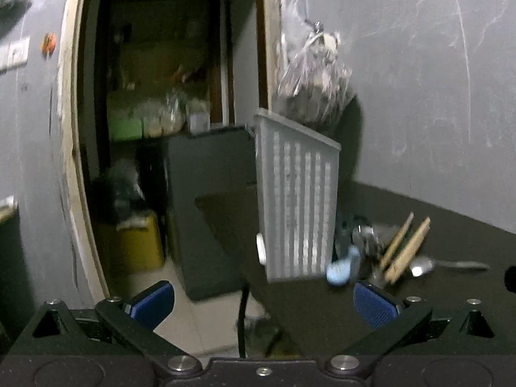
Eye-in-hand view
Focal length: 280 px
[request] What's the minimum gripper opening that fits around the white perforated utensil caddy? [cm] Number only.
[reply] 7.9
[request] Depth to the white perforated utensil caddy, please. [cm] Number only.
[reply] 26.1
